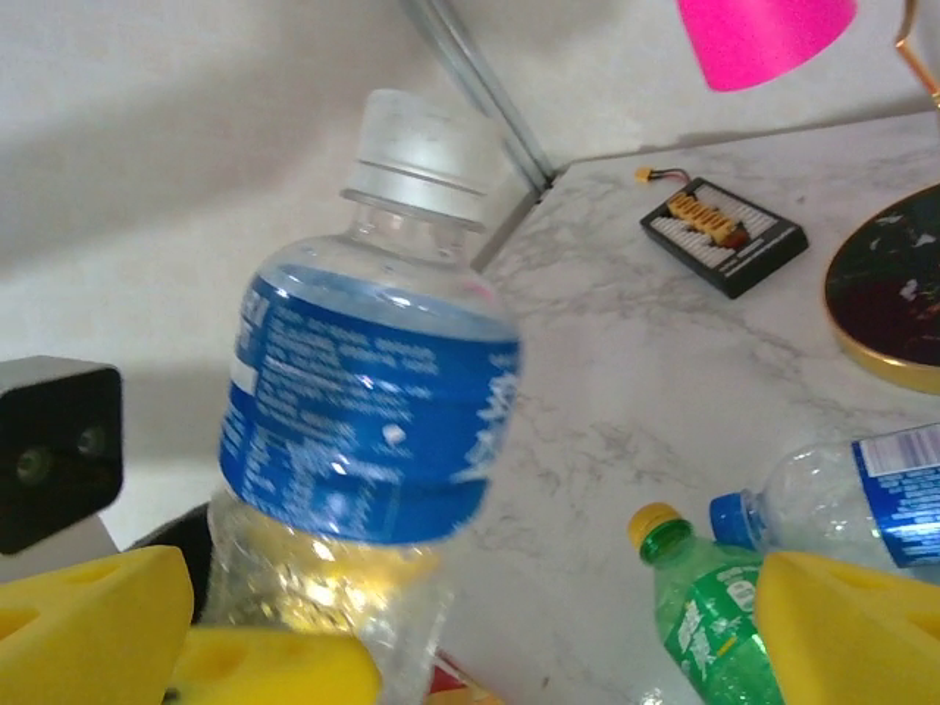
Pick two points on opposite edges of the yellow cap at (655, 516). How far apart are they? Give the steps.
True span ≈ 2.7 cm
Edges: (628, 536), (671, 506)
Span in the image = √((671 - 628)² + (536 - 506)²) = 52 px
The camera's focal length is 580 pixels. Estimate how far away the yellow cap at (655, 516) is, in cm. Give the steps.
Depth = focal length × true span / span in the image = 580 × 2.7 / 52 = 30.1 cm
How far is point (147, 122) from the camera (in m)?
0.541
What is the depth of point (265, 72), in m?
0.592
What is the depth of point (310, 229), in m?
0.647
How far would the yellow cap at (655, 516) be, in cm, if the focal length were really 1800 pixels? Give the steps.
Depth = focal length × true span / span in the image = 1800 × 2.7 / 52 = 93.5 cm
